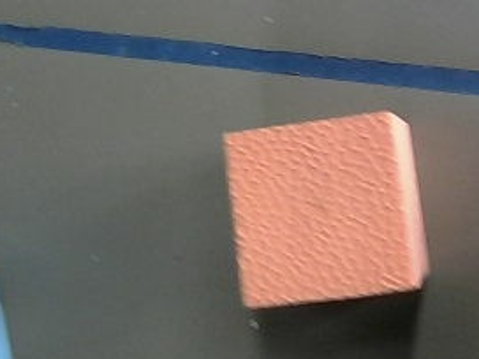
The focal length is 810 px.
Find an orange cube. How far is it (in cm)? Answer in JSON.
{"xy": [326, 210], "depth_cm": 27.3}
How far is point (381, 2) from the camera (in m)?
0.34
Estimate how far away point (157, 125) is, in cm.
34.8
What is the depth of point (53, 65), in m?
0.36
